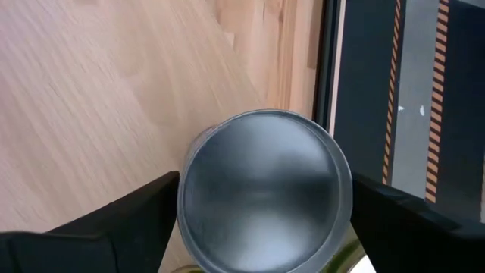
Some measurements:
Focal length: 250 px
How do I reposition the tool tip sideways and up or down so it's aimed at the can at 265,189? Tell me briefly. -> 0.1 cm right and 0.4 cm down, then it's aligned.
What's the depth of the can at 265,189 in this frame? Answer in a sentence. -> Its depth is about 11.0 cm.
